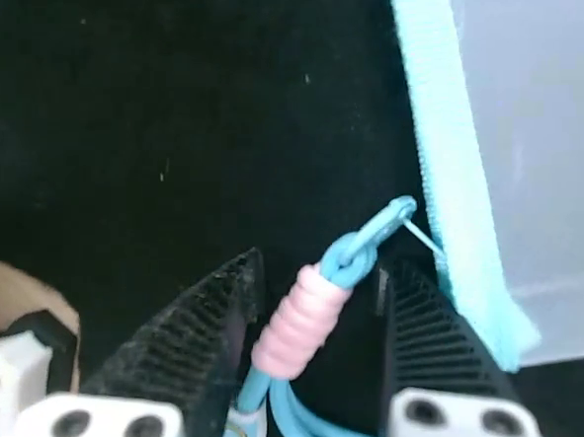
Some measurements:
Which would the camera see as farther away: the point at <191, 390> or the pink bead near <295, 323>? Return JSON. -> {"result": "pink bead near <295, 323>"}
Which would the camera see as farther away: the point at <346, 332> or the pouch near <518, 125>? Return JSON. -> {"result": "point at <346, 332>"}
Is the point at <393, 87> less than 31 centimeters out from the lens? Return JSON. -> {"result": true}
